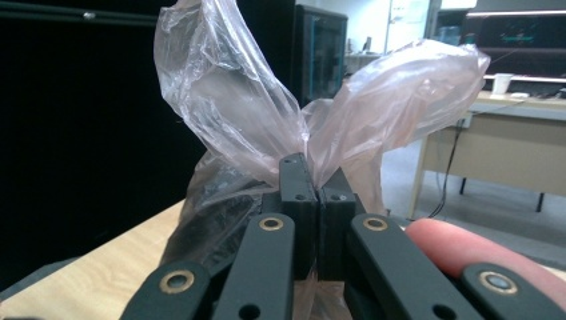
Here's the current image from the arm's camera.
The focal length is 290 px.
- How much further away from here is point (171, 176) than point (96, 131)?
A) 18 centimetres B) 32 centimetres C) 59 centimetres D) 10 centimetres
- B
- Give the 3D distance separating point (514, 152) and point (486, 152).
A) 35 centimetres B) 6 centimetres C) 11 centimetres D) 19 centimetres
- C
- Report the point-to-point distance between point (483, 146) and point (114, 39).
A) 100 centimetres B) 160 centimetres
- B
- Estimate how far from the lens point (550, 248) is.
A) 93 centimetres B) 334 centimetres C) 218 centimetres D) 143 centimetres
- D
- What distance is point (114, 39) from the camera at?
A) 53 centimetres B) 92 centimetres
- B
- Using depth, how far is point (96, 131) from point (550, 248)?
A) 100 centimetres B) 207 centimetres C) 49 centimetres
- B
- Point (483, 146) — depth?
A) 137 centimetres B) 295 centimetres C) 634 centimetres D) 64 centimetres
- A
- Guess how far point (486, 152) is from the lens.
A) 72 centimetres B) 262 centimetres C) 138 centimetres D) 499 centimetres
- C
